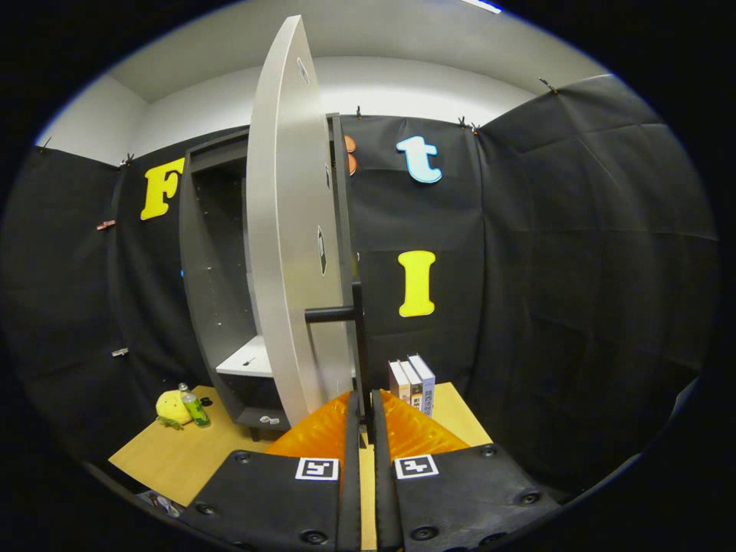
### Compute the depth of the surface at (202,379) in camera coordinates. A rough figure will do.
86 cm.

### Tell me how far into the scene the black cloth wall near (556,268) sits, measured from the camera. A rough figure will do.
70 cm.

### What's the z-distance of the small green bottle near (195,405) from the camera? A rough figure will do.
56 cm.

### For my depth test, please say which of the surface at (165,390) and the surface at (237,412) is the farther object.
The surface at (165,390).

